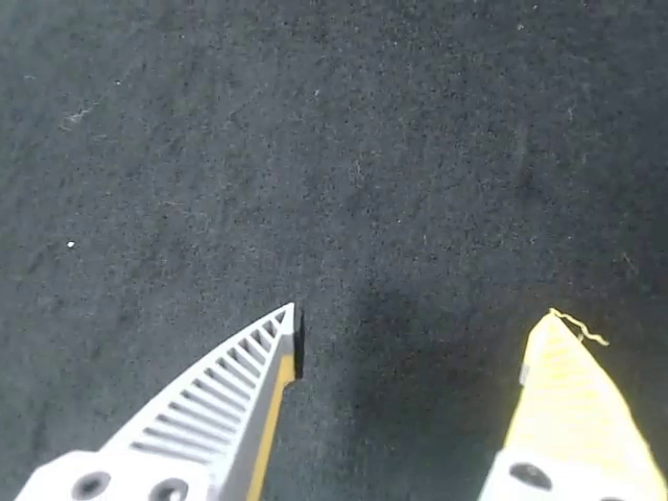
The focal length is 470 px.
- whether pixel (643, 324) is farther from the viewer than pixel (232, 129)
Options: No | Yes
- No
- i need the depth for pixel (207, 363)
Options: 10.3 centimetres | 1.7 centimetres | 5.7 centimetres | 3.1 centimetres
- 10.3 centimetres
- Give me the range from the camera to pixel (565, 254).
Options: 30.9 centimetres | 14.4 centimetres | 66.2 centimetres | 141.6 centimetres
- 14.4 centimetres
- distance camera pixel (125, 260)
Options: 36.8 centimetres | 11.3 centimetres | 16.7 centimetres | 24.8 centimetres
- 16.7 centimetres
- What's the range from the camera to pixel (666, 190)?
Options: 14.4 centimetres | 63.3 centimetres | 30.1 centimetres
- 14.4 centimetres
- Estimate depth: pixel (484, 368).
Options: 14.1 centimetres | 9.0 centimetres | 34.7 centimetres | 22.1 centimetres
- 14.1 centimetres
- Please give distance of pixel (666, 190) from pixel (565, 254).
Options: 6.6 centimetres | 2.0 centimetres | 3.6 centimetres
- 3.6 centimetres
